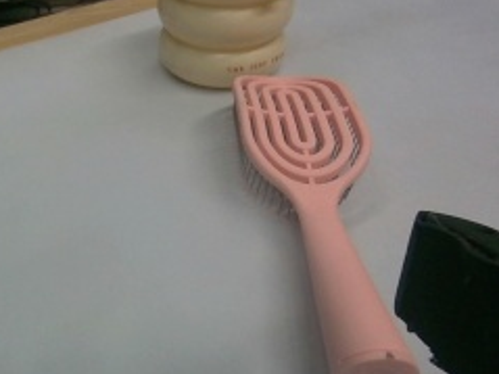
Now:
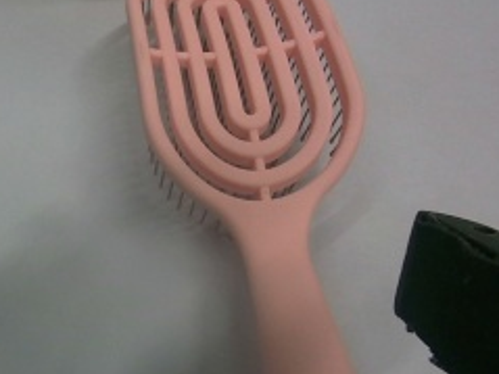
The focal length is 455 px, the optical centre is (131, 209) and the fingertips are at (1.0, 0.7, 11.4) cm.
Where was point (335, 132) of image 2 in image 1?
[354, 154]
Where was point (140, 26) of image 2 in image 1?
[241, 95]
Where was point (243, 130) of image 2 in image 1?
[299, 149]
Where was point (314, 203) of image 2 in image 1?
[340, 188]
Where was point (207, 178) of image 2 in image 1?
[279, 169]
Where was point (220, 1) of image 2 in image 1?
[287, 91]
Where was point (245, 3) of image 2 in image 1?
[302, 93]
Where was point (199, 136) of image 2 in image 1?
[275, 149]
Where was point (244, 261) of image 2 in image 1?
[298, 213]
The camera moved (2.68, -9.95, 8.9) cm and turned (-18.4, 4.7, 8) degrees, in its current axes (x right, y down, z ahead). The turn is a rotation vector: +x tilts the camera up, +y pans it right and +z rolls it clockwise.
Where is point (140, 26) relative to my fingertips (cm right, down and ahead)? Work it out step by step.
Match in image 1: (241, 95)
Lens distortion: small
With the camera's turn undone = (241, 95) rotated by (18.4, -4.7, -8) degrees = (185, -91)
Shift in y = -91 - 26 = -117 px
Pixels from centre = -91 - 209 = -300 px
Depth = (focal length × move down - pixels from centre × move ahead) / shift = (455 × (-9.95) - (-300) × 8.9) / (-117) = (-4527.25 - (-2670)) / (-117) = -1857.25 / (-117) = 15.9 cm
Right of the camera = (x - centre x) × depth / focal length = (140 - 131) × 15.9 / 455 = 0.3 cm
Down from the camera = (y - centre y) × depth / focal length = (26 - 209) × 15.9 / 455 = -6.4 cm
From the fingertips = (right, down, depth) - fingertips = (0.3, -6.4, 15.9) - (1.0, 0.7, 11.4) = (-0.7, -7.1, 4.5) cm
Is that point where the fingertips would close? no
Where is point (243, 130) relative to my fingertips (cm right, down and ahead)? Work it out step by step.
Match in image 1: (299, 149)
Lens distortion: small
With the camera's turn undone = (299, 149) rotated by (18.4, -4.7, -8) degrees = (252, -31)
Shift in y = -31 - 130 = -161 px
Pixels from centre = -31 - 209 = -240 px
Depth = (focal length × move down - pixels from centre × move ahead) / shift = (455 × (-9.95) - (-240) × 8.9) / (-161) = (-4527.25 - (-2136)) / (-161) = -2391.25 / (-161) = 14.9 cm
Right of the camera = (x - centre x) × depth / focal length = (243 - 131) × 14.9 / 455 = 3.7 cm
Down from the camera = (y - centre y) × depth / focal length = (130 - 209) × 14.9 / 455 = -2.6 cm
From the fingertips = (right, down, depth) - fingertips = (3.7, -2.6, 14.9) - (1.0, 0.7, 11.4) = (2.7, -3.3, 3.5) cm
Is that point where the fingertips would close? no
